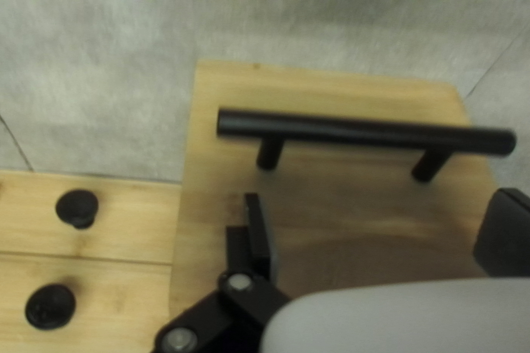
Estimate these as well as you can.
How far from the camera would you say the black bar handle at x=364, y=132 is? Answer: 0.169 metres.
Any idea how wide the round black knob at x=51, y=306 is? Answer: 0.031 metres.
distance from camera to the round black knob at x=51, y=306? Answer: 0.256 metres.
